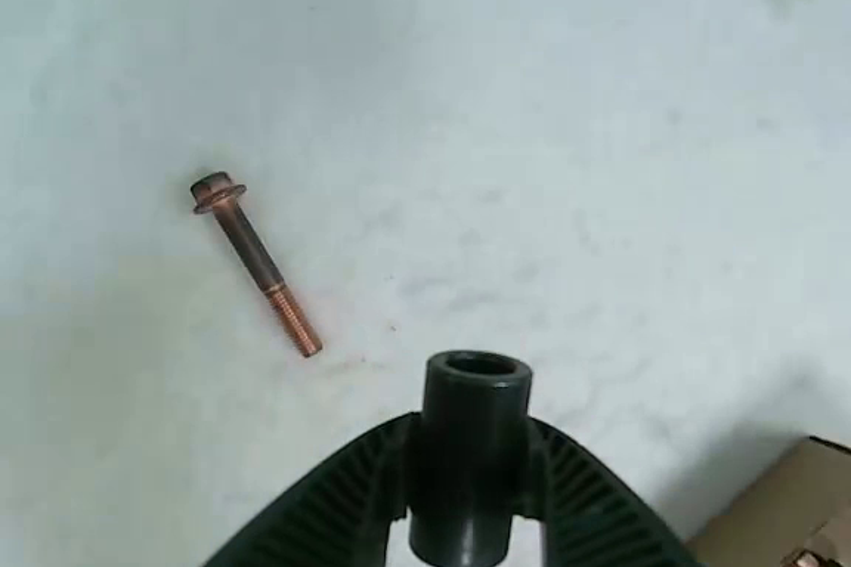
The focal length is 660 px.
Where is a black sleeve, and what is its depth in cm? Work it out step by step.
Pixel: (473, 451)
Endpoints: (409, 463), (534, 458)
Apparent size = √((534 − 409)² + (463 − 458)²) = 125 px
True size ≈ 2.4 cm
Depth = focal length × true size / apparent size = 660 × 2.4 / 125 = 12.7 cm
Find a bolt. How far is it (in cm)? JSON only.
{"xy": [254, 262], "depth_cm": 23.4}
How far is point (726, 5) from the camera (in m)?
0.259
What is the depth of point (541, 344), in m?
0.263
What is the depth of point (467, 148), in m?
0.252
